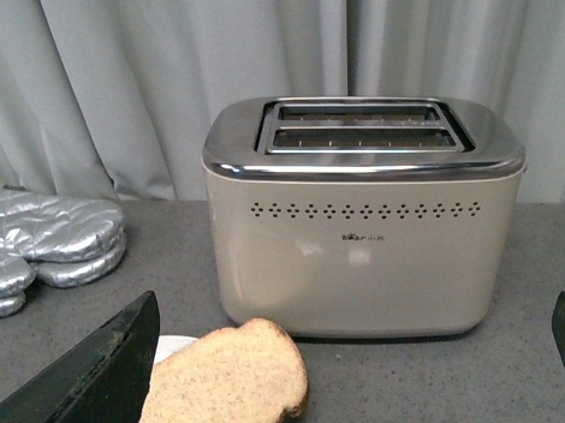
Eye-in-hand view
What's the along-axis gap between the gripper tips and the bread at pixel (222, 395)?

The bread at pixel (222, 395): 15.7 cm.

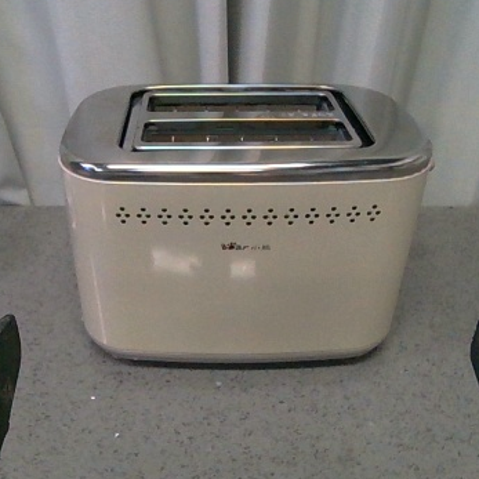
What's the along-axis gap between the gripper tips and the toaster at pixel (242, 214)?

The toaster at pixel (242, 214): 22.2 cm.

